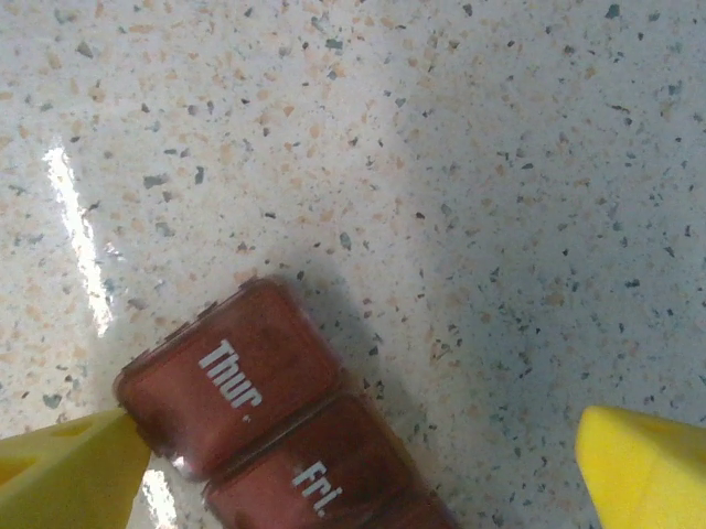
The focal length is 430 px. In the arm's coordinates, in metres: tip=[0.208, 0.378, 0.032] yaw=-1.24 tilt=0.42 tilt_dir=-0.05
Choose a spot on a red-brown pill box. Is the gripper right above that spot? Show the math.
Red-brown pill box: pixel (241, 371)
Going straight down, the gripper lands at: (359, 426)
Error right in the image ≈ -0.025 m
Error up in the image ≈ 0.013 m
Image right, in the arm's axes = (cos(yaw), sin(yaw)) = (cos(-1.24), sin(-1.24)) = (0.325, -0.946)
Image up, in the arm's axes = (-sin(yaw), cos(yaw)) = (0.946, 0.325)
Move = error right · image right + error up · image up = -0.025 · (0.325, -0.946) + 0.013 · (0.946, 0.325) = (0.004, 0.028) m
New position = tip + move = (0.208, 0.378) + (0.004, 0.028) = (0.212, 0.406) m
Length of the move = √(0.004² + 0.028²) = 0.028 m
Lined up (within 0.02 m)? 0.028 ≥ 0.02, so no
